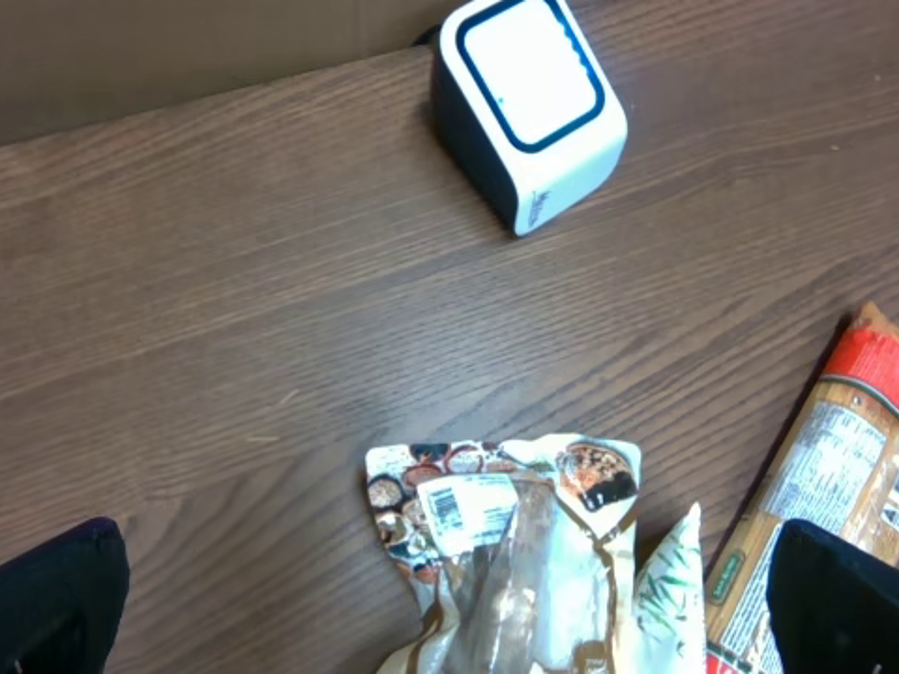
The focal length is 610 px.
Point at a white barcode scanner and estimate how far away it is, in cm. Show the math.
Position in the image: (530, 120)
Endpoints: (449, 147), (595, 60)
Apparent size = sqrt((595 - 449)^2 + (147 - 60)^2) = 170 px
Real size ≈ 10.3 cm
Depth = focal length * real size / apparent size = 610 * 10.3 / 170 = 37.0 cm
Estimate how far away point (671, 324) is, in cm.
40.1
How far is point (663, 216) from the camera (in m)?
0.423
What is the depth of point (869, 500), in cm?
34.5
